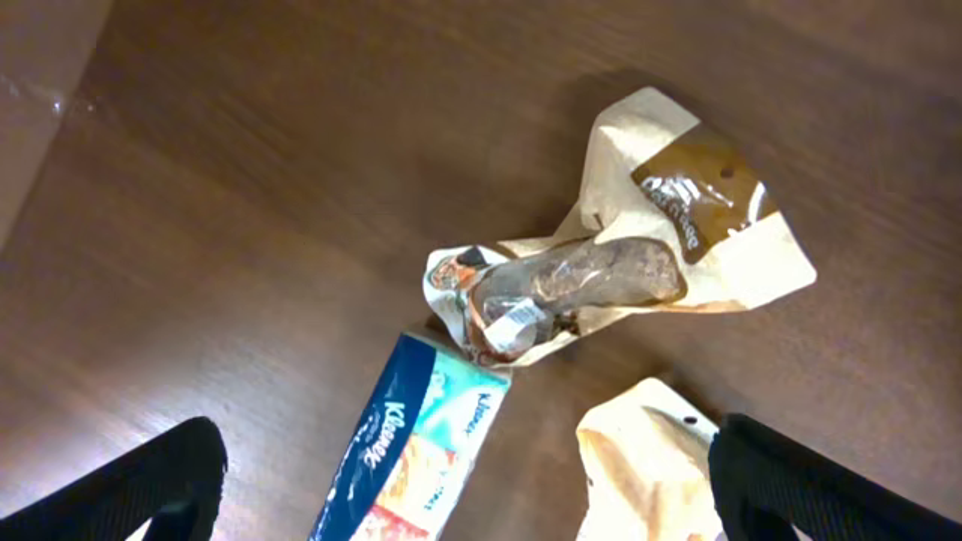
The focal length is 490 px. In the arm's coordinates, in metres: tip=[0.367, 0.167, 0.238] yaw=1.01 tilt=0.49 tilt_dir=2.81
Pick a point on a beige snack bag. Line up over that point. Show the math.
Beige snack bag: at (672, 241)
Where the gripper would land: (519, 333)
Error right in the image ≈ 0.088 m
Error up in the image ≈ 0.057 m
Image right, in the arm's axes = (cos(yaw), sin(yaw)) = (cos(1.01), sin(1.01)) = (0.532, 0.847)
Image up, in the arm's axes = (-sin(yaw), cos(yaw)) = (-0.847, 0.532)
Move = error right × image right + error up × image up = 0.088 × (0.532, 0.847) + 0.057 × (-0.847, 0.532) = (-0.001, 0.105) m
New position = tip + move = (0.367, 0.167) + (-0.001, 0.105) = (0.366, 0.272) m
Distance to move = √((-0.001)² + 0.105²) = 0.105 m
Lined up before the move (within 0.02 m)? 0.105 ≥ 0.02, so no
